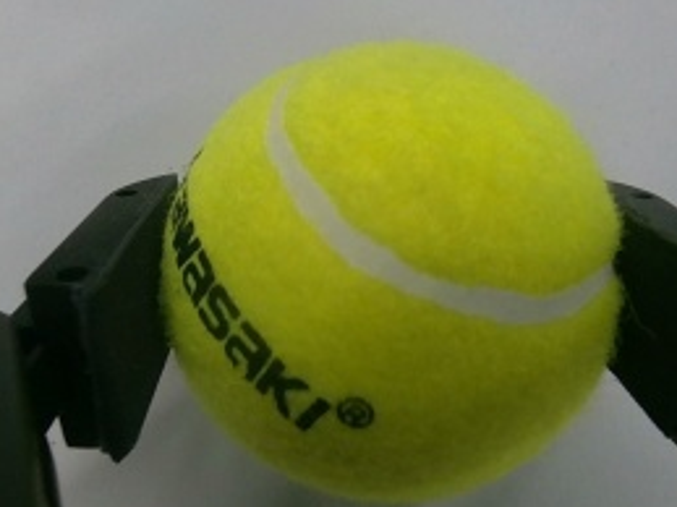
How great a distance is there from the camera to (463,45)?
12.8 centimetres

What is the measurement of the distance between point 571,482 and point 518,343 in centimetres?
6.0

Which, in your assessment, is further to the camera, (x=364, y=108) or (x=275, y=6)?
(x=275, y=6)

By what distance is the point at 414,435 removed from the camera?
0.071 m

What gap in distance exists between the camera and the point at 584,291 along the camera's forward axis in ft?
0.255

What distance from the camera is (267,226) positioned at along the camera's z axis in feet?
0.241

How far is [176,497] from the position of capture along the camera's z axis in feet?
0.362

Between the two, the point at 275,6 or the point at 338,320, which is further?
the point at 275,6

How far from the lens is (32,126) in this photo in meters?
0.123

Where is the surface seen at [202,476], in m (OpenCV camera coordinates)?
(-0.027, 0.045, 0.111)

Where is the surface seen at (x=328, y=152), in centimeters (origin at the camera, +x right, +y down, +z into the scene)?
(-0.1, -1.3, 7.3)

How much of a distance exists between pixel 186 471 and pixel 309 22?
3.91 inches

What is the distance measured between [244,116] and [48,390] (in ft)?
0.154

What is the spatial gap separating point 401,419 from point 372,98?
1.67 inches

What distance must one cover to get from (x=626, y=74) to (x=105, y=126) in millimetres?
117

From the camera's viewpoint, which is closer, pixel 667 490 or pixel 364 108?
pixel 364 108

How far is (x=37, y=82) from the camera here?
0.409 feet

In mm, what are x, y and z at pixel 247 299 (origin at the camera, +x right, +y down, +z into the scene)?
(-12, 6, 74)

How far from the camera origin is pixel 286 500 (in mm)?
111

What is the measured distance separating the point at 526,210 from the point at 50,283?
0.203 ft

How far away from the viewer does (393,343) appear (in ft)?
0.226
